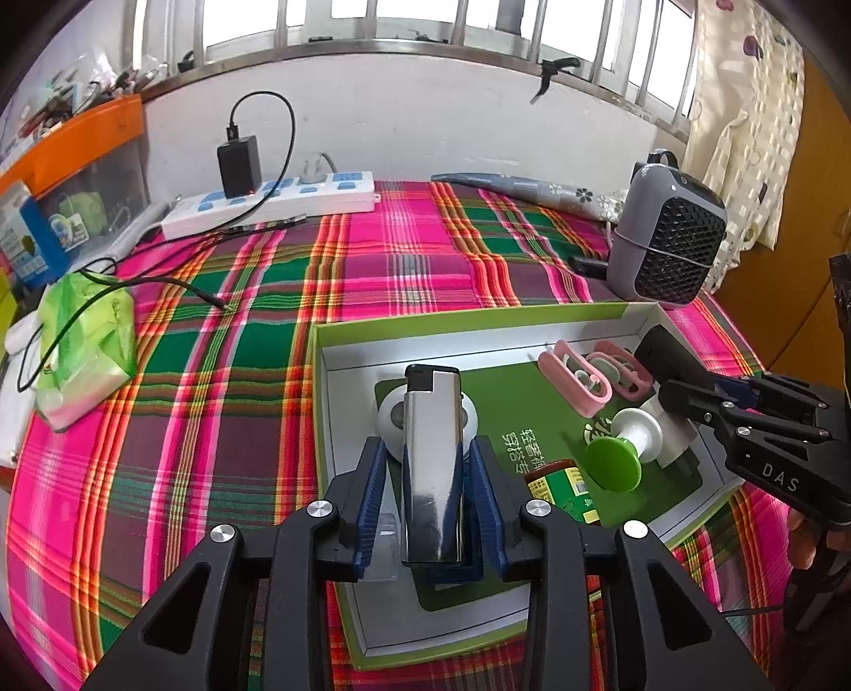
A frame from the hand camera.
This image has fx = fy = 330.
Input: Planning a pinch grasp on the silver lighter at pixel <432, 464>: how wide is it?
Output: Roughly 21 mm.
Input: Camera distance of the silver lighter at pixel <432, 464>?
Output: It's roughly 113 mm from the lens.
